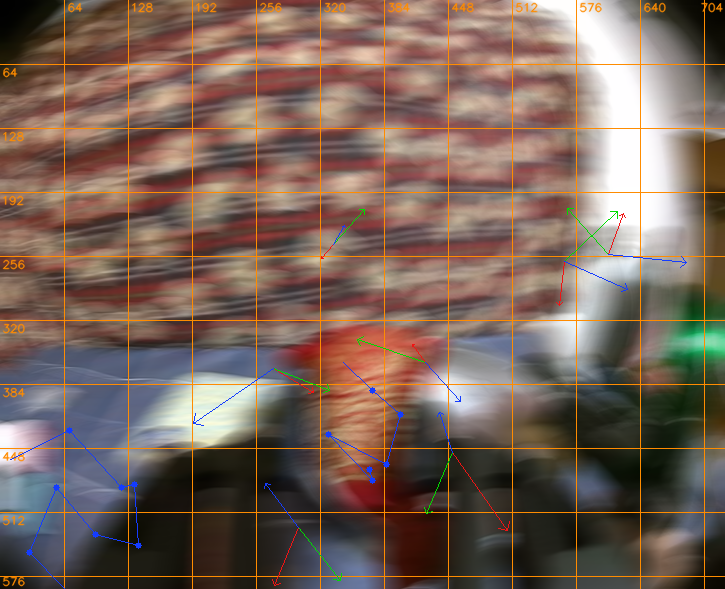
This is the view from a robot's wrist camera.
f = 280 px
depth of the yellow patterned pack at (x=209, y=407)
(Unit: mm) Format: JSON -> {"value_mm": 201}
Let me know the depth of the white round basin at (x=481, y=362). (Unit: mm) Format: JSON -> {"value_mm": 324}
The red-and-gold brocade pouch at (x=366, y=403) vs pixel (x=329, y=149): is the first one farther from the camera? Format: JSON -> {"value": false}
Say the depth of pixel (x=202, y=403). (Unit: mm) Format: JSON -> {"value_mm": 204}
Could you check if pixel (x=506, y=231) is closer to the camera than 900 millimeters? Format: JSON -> {"value": true}
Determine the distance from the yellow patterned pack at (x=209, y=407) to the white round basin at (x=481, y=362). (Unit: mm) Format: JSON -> {"value_mm": 310}
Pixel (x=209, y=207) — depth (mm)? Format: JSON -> {"value_mm": 303}
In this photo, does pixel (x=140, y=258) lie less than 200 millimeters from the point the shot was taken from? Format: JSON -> {"value": false}
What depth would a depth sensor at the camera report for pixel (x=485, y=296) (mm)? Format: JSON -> {"value_mm": 491}
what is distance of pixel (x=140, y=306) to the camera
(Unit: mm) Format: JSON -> {"value_mm": 323}
